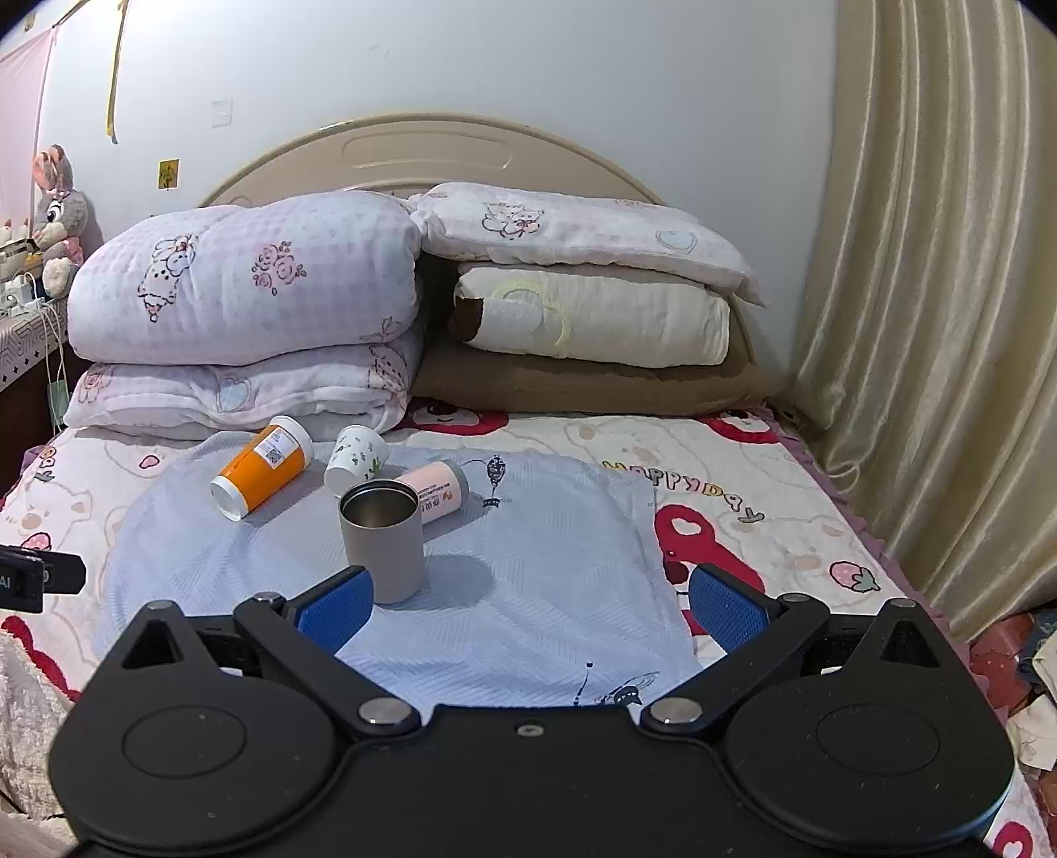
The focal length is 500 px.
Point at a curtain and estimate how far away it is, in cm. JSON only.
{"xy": [939, 330], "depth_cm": 72.8}
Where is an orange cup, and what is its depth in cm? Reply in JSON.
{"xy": [263, 467], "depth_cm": 54.7}
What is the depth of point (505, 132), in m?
0.979
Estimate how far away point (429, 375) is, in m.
0.826
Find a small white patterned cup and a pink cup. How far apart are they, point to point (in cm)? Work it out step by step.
Small white patterned cup: pixel (357, 457), depth ≈ 59.3 cm
Pink cup: pixel (440, 489), depth ≈ 55.7 cm
Offset in the image plane ≈ 11.9 cm
Depth offset = 59.3 - 55.7 = 3.6 cm
Distance = sqrt(offset in the image plane^2 + depth offset^2) = sqrt(11.9^2 + 3.6^2) = 12.4 cm
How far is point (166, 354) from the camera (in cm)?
61.7
